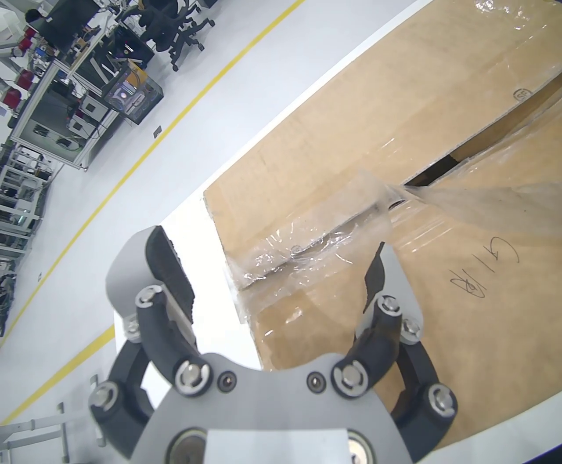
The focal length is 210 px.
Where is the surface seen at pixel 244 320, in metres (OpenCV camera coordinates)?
(-0.020, 0.062, 0.151)

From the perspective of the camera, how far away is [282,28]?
1.600 metres

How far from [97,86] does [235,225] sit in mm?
3337

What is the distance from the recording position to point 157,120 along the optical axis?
7.023 feet

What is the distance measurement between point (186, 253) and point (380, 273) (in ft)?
1.388

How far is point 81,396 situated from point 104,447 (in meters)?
0.482

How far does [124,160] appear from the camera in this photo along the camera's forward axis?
2254 mm

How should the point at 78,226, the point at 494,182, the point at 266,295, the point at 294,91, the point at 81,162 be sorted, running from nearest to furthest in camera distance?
the point at 494,182 → the point at 266,295 → the point at 294,91 → the point at 78,226 → the point at 81,162

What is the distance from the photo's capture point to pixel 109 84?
207.5 centimetres

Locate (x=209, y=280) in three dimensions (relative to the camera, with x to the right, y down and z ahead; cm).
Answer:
(-12.1, 8.8, 39.5)

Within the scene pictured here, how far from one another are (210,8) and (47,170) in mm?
4400

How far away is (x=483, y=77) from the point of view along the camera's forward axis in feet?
0.388

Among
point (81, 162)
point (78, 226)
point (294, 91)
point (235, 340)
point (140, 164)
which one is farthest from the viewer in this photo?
point (81, 162)

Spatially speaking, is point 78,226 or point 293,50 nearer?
point 293,50

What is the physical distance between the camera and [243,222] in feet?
0.601

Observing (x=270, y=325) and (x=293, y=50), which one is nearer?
(x=270, y=325)

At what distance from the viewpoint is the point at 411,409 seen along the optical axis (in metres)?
0.067

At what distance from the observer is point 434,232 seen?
0.339ft

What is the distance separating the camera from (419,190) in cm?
11.4

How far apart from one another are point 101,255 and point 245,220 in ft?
7.697

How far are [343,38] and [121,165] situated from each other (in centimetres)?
239.5

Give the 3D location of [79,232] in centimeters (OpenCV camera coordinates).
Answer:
(-223.6, -2.7, 230.9)

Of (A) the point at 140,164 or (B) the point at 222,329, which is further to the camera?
(A) the point at 140,164
